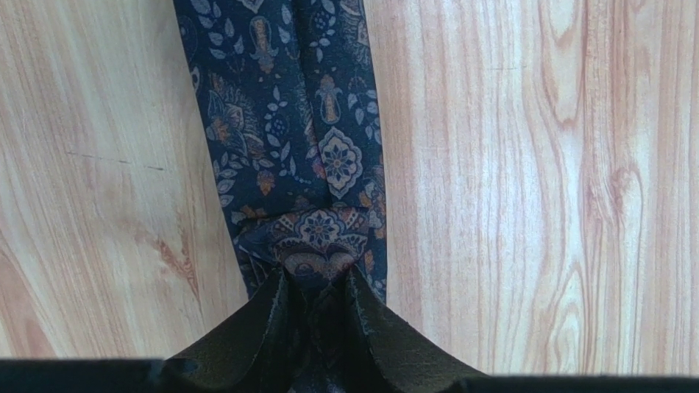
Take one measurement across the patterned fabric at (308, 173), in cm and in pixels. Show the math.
True size ≈ 5.1 cm
Edges: (217, 189), (382, 161)
Size in the image = √((382 - 217)² + (189 - 161)²) = 167 px
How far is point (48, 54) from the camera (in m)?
0.144
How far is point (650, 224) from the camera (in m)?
0.153
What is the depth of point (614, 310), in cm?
16.2
